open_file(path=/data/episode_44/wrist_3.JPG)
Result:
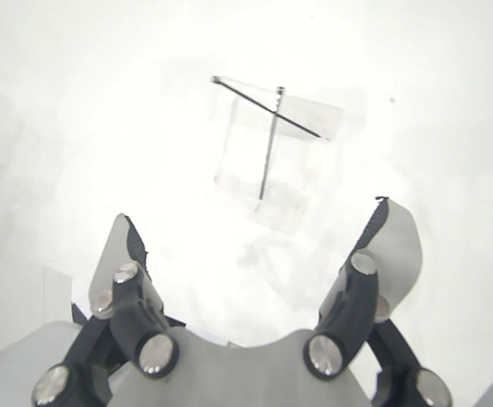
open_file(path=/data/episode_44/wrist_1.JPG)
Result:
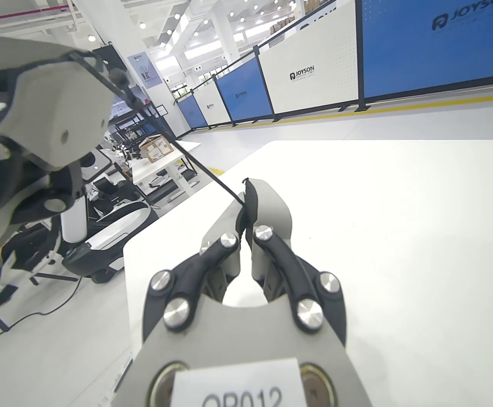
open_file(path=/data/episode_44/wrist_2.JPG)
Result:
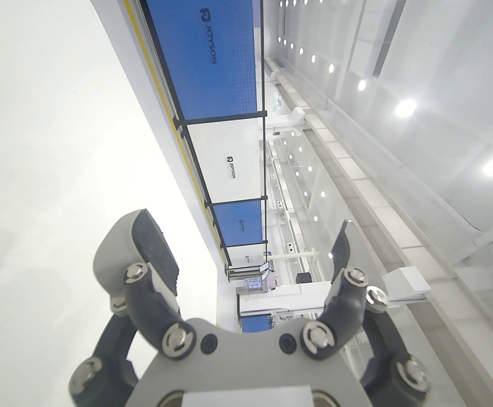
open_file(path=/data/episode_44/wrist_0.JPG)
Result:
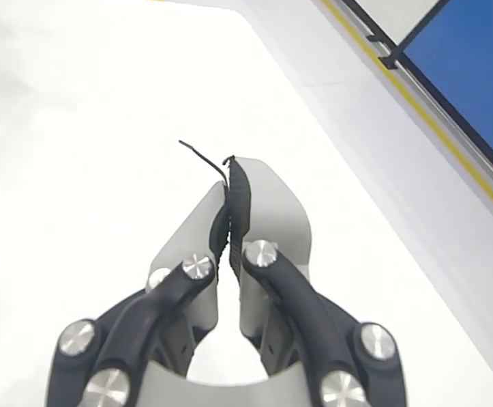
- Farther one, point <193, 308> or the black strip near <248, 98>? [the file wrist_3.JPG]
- Point <193, 308> is further.
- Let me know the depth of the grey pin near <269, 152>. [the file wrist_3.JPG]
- The grey pin near <269, 152> sits about 8.1 inches away.
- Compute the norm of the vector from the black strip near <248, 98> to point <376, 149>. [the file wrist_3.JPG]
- Close to 4.6 inches.
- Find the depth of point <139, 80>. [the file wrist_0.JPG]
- Depth: 16.4 inches.
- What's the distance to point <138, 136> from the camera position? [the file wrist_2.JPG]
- The camera is 15.5 inches from point <138, 136>.
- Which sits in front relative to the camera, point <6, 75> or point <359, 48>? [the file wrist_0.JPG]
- Point <6, 75>, it seems.
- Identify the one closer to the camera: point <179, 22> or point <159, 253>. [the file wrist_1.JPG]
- Closer: point <159, 253>
